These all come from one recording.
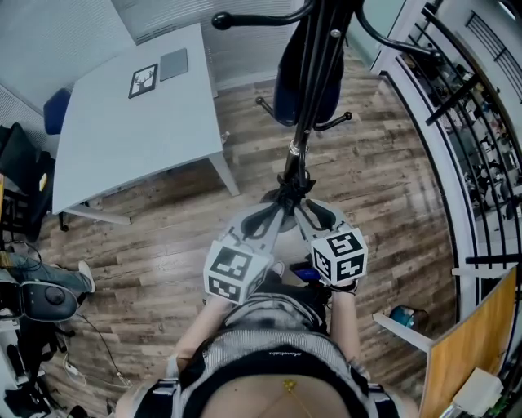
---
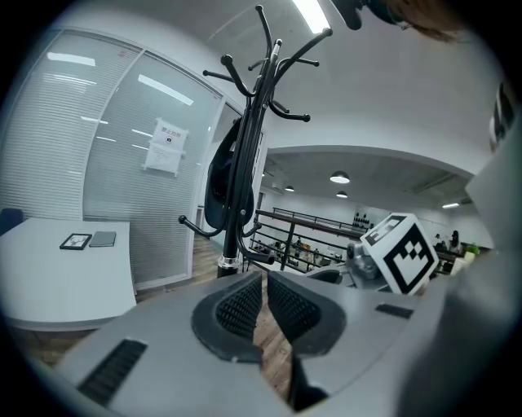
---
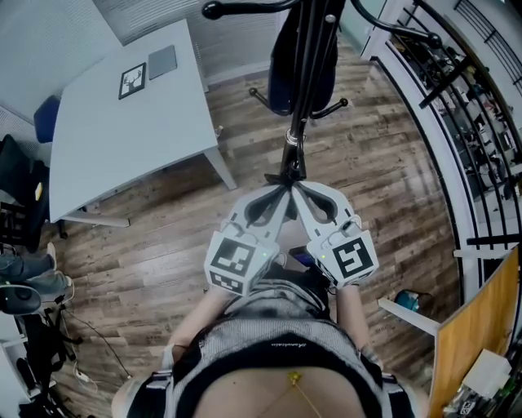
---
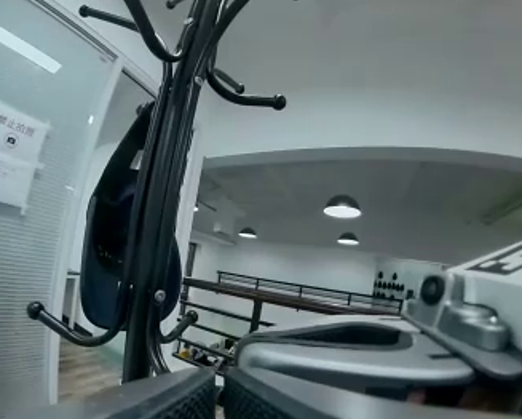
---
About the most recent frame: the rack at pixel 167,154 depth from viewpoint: 0.8 ft
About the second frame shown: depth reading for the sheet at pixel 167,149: 3.0 ft
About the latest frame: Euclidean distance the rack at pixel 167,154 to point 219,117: 7.4 ft
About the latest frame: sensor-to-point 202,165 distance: 7.3 ft
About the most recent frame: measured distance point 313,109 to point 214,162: 3.3 ft
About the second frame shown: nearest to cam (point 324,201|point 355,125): point 355,125
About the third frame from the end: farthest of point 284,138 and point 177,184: point 284,138
